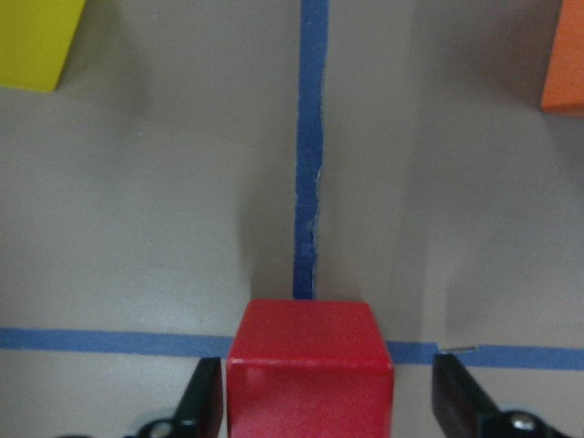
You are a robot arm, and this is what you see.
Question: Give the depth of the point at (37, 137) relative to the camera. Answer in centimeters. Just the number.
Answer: 16.3

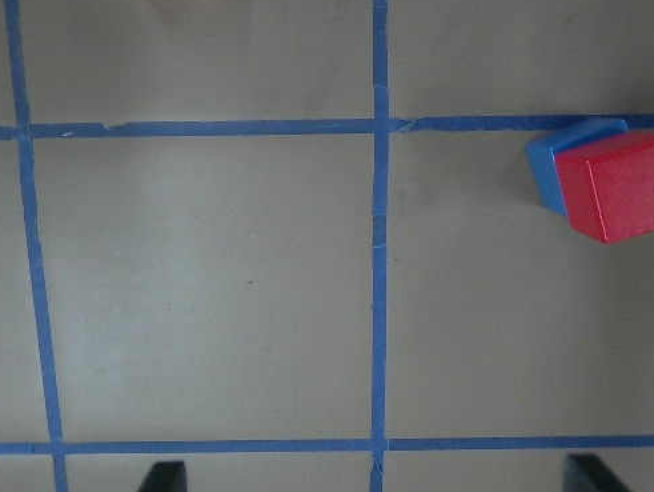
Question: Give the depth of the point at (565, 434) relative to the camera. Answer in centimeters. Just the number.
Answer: 47.2

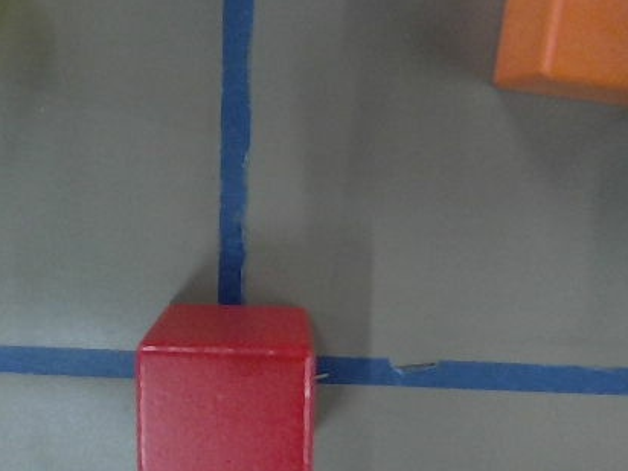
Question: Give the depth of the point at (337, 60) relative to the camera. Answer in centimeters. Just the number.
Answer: 22.9

